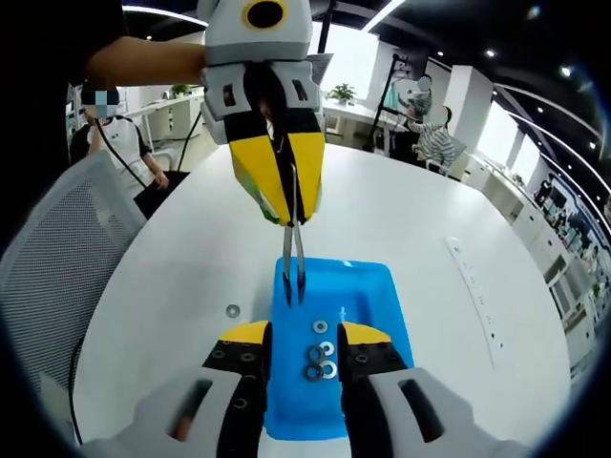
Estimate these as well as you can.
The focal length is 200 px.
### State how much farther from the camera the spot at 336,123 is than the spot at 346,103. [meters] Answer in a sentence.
My estimate is 0.63m.

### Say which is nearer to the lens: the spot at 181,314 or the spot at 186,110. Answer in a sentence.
That's the spot at 181,314.

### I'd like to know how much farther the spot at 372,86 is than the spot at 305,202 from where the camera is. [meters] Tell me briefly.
by 2.95m

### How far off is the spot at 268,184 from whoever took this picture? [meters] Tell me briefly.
0.09m from the camera.

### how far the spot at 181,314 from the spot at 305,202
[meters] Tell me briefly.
Just about 0.19m.

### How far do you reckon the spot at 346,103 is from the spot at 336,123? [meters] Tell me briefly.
Best guess: 0.63m.

